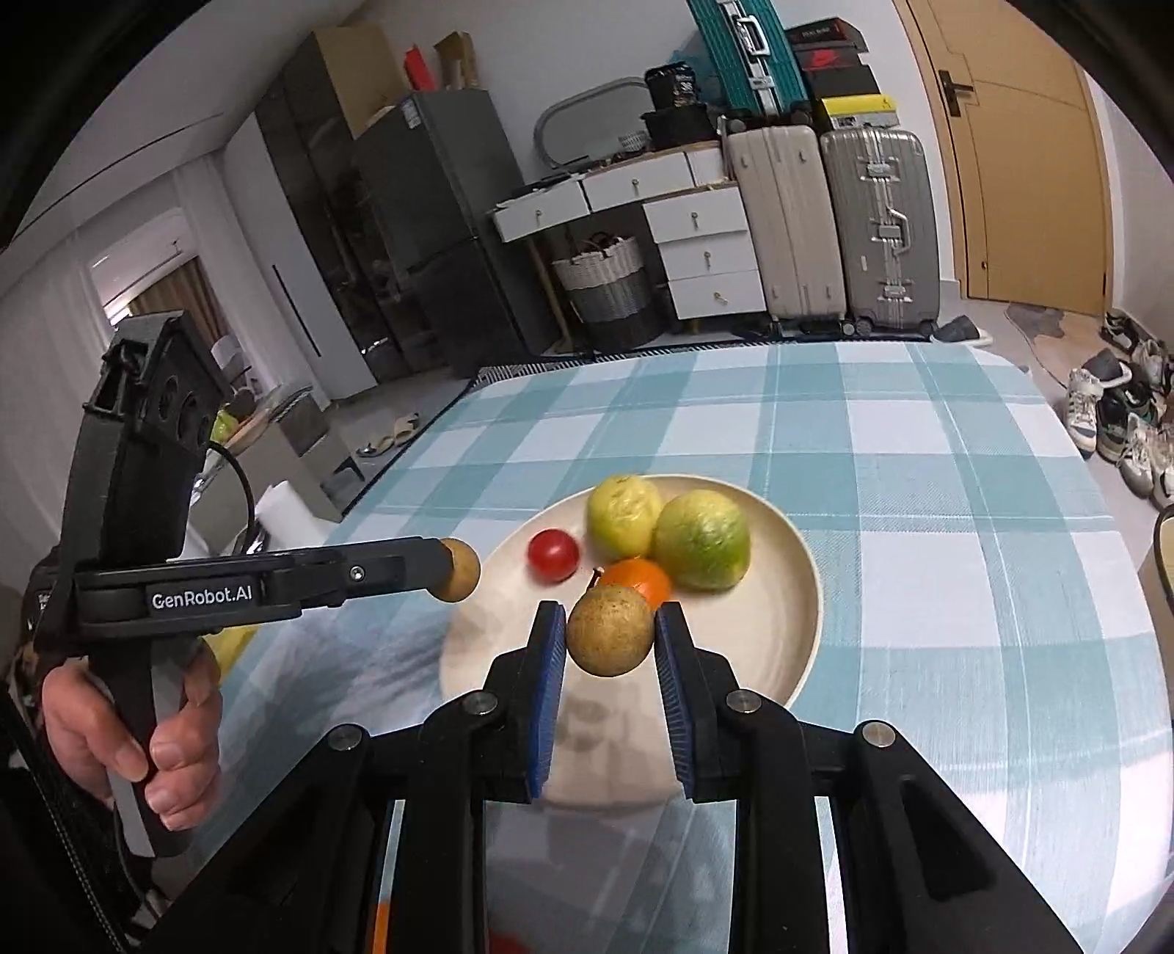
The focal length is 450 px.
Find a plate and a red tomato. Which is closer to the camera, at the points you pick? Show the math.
Plate: at (613, 756), depth: about 19.5 cm
Red tomato: at (552, 555), depth: about 27.8 cm
Compare the depths: 19.5 < 27.8
Closer to the camera: plate
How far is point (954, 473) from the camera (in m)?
0.252
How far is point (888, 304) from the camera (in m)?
1.272
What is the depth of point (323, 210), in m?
2.040
